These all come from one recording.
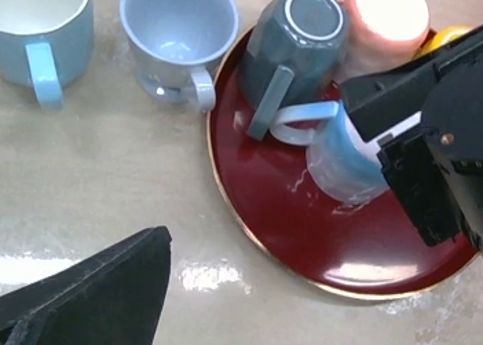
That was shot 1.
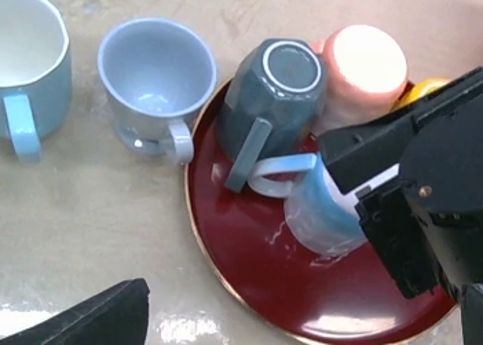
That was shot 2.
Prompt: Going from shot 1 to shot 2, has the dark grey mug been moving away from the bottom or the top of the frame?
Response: the top

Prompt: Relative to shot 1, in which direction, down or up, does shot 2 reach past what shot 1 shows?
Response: up

